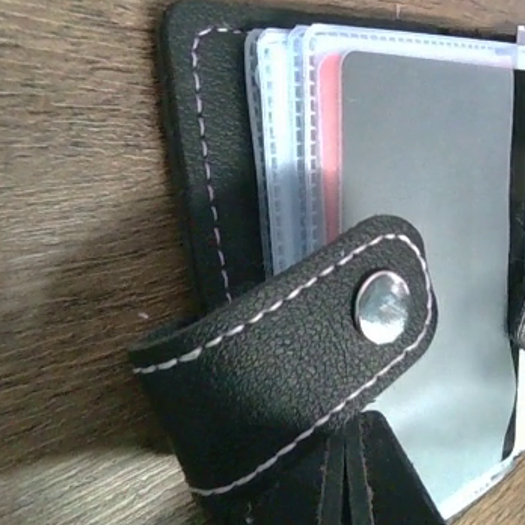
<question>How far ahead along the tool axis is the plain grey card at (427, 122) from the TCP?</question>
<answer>The fingertips would draw even with the plain grey card at (427, 122) after a forward move of 27 mm.</answer>
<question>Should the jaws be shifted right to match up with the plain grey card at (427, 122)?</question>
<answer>yes</answer>
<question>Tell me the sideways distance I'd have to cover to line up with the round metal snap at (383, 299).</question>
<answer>Laterally, the round metal snap at (383, 299) lies away from the gripper tips by 5 mm to the right.</answer>
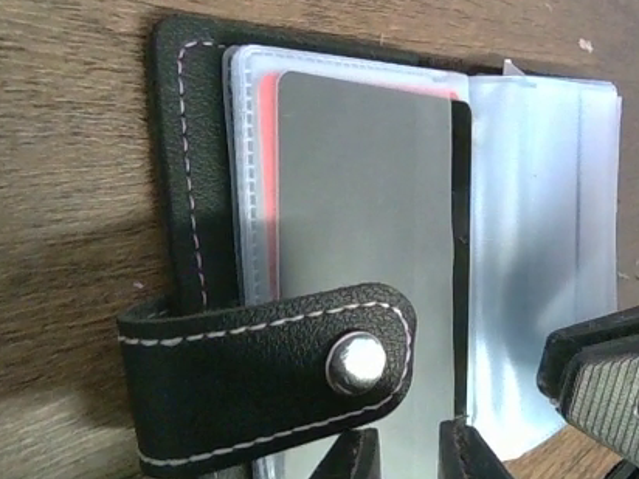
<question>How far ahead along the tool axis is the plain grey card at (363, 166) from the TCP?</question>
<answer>The fingertips would draw even with the plain grey card at (363, 166) after a forward move of 37 mm.</answer>
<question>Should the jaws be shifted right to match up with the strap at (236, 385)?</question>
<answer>no</answer>
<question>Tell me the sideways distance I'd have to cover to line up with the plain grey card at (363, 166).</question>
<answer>Laterally, the plain grey card at (363, 166) lies away from the gripper tips by 9 mm to the left.</answer>
